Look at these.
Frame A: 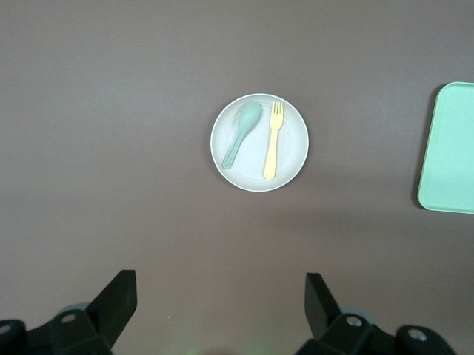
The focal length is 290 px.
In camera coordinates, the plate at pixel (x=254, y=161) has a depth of 0.609 m.
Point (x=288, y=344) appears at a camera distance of 0.675 m.
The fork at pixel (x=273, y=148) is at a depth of 0.596 m.
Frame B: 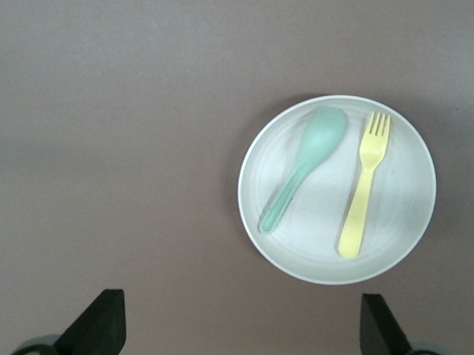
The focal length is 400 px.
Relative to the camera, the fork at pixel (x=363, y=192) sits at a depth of 0.408 m.
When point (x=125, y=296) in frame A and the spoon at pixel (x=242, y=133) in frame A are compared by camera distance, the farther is the spoon at pixel (x=242, y=133) in frame A.
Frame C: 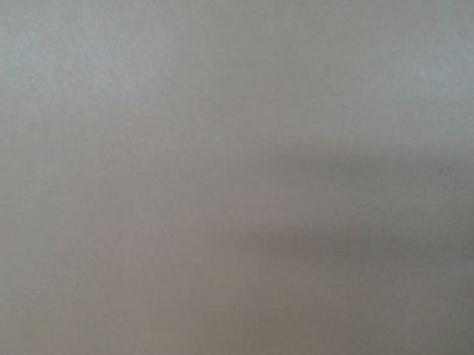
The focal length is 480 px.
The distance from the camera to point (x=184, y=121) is 0.572 m.
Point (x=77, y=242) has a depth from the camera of 0.587 m.
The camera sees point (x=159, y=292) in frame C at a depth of 0.601 m.
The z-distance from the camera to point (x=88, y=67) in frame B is 0.413 m.
